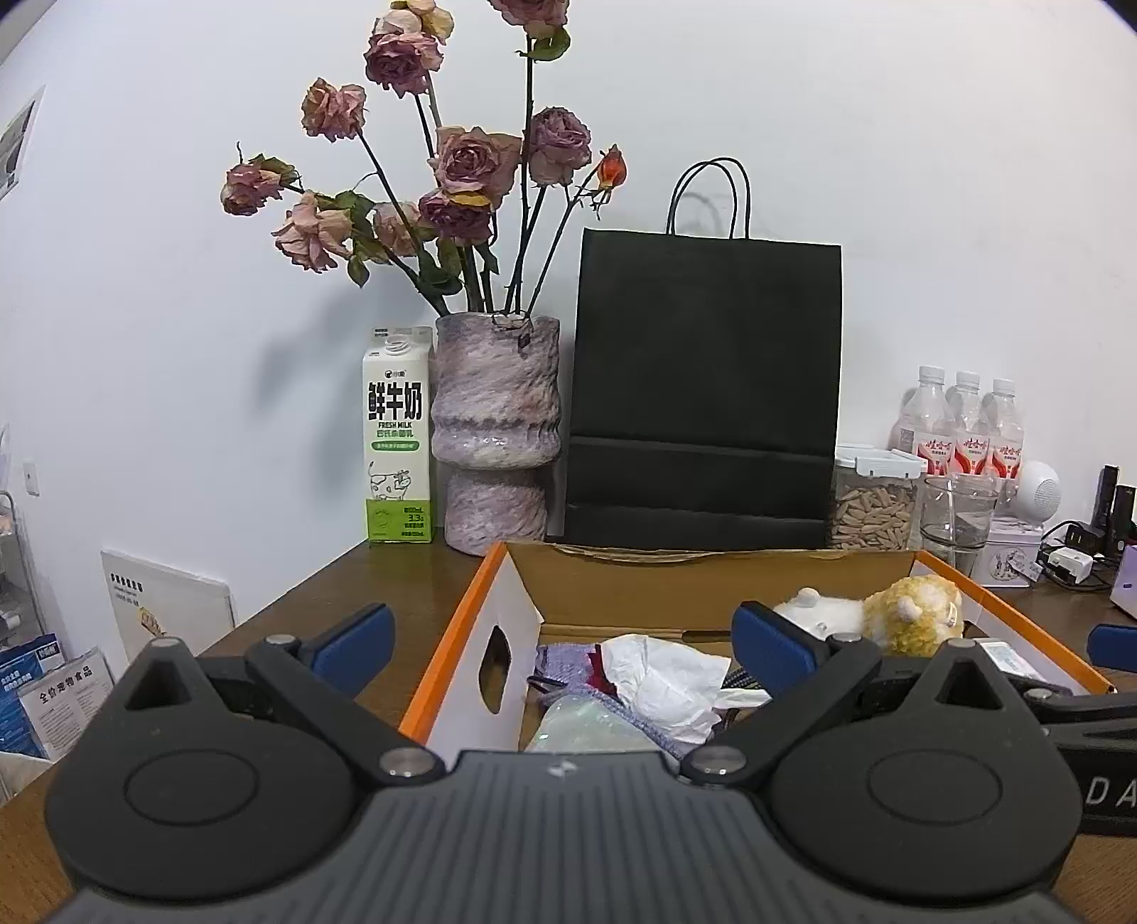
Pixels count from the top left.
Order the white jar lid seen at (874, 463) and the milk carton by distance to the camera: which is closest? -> I'd say the white jar lid.
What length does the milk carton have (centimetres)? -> around 23.5 cm
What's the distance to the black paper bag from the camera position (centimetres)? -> The depth is 47.4 cm.
